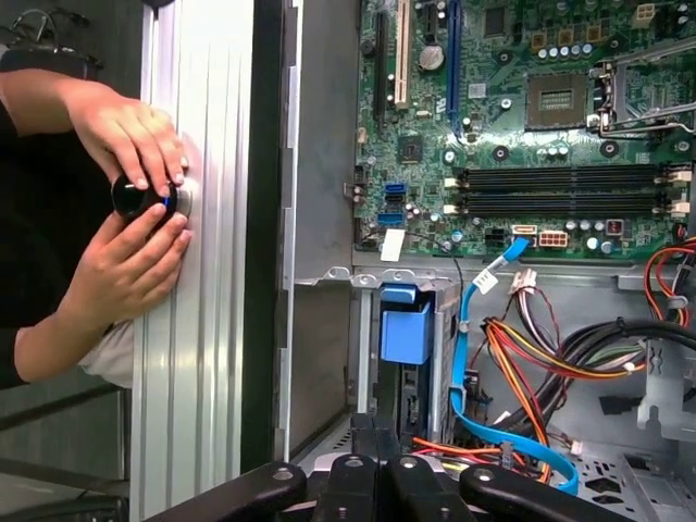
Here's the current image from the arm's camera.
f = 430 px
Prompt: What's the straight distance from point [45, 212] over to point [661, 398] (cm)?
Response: My estimate is 78.2 cm.

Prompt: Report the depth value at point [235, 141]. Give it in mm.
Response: Point [235, 141] sits about 443 mm away.

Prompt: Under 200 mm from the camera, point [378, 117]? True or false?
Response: false

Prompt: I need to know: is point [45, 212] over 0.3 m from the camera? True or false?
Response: true

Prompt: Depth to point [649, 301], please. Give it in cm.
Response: 29.2 cm or so.

